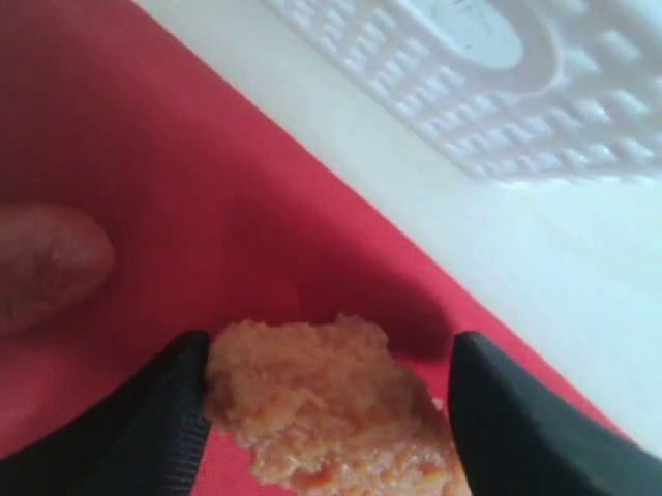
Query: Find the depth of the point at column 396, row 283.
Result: 12.6 centimeters
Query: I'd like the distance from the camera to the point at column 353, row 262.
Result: 12.5 centimeters
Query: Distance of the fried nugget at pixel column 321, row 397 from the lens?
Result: 10.6 centimeters
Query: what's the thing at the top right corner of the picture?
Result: it's a white plastic basket or container with a textured side.
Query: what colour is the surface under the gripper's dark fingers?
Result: red
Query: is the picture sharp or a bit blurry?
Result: a bit blurry
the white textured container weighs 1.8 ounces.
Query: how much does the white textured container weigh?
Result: 1.8 ounces
